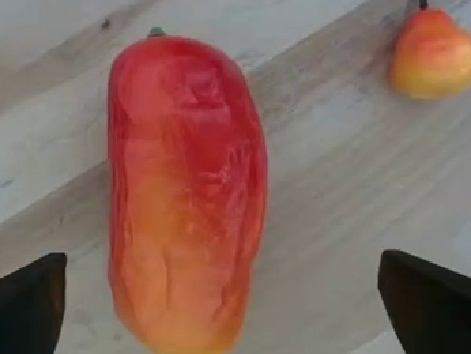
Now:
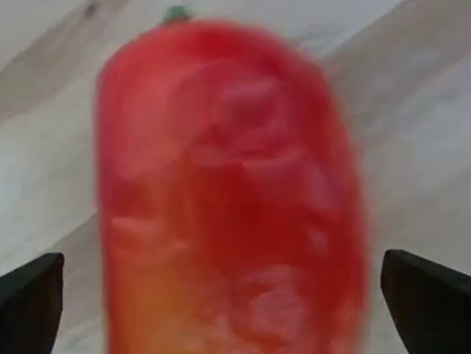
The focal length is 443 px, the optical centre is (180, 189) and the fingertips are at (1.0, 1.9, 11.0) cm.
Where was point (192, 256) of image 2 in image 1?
[172, 162]
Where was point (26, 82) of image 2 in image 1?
[53, 69]
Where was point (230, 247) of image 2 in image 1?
[194, 158]
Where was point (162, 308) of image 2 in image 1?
[153, 195]
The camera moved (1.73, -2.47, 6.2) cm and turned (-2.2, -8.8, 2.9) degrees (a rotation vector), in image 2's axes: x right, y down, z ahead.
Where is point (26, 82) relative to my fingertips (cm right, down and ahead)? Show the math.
Match in image 1: (53, 69)
Lens distortion: small
Corrected for the turn = (53, 69) rotated by (2.2, 8.8, -2.9) degrees = (117, 60)
Parallax in x = 117 - 26 = 91 px
Pixels from centre = 117 - 180 = -63 px
Depth = (focal length * move right - pixels from centre * move ahead) / parallax = (443 * 1.73 - (-63) * 6.2) / 91 = (766.39 - (-390.6)) / 91 = 1156.99 / 91 = 12.7 cm
Right of the camera = (x - centre x) * depth / focal length = (26 - 180) * 12.7 / 443 = -4.4 cm
Down from the camera = (y - centre y) * depth / focal length = (82 - 189) * 12.7 / 443 = -3.1 cm
Offset = (right, down, depth) - fingertips = (-4.4, -3.1, 12.7) - (1.0, 1.9, 11.0) = (-5.4, -5.0, 1.7) cm
Would the fingertips close on that exact spot? no
